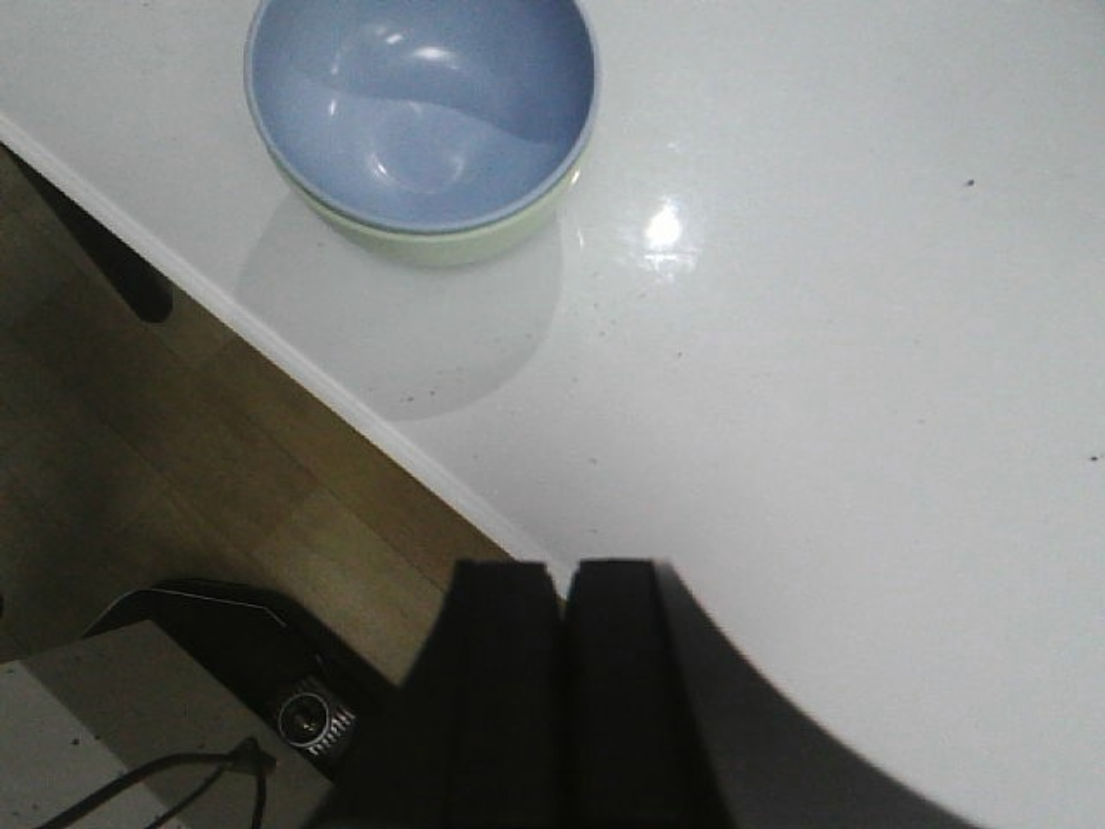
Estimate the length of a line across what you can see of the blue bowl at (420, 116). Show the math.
Actual span ≈ 12.7 cm
Edges: (254, 117), (593, 117)
Span in pixels = 593 - 254 = 339 px
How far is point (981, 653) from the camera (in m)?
0.326
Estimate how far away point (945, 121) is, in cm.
41.6
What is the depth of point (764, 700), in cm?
8.4
